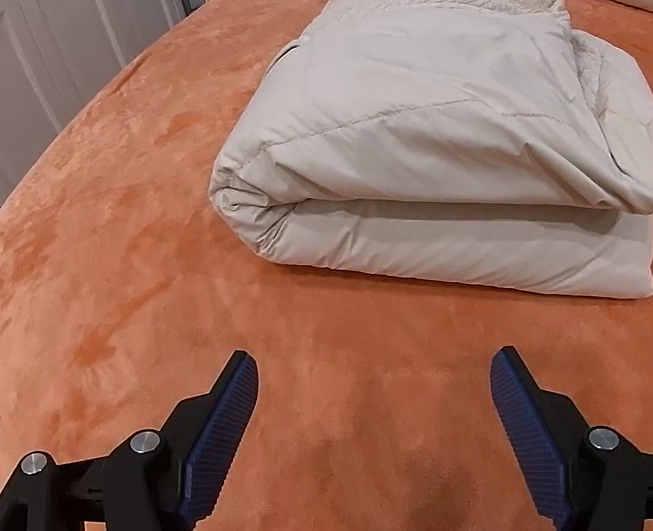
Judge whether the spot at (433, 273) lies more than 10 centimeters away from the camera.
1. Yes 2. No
1. Yes
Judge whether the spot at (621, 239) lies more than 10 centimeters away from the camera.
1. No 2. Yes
2. Yes
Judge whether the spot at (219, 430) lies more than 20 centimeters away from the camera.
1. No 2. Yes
1. No
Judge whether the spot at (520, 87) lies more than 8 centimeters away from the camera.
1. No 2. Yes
2. Yes
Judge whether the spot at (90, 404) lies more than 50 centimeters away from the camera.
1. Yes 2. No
2. No
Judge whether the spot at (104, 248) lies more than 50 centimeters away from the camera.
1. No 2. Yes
1. No
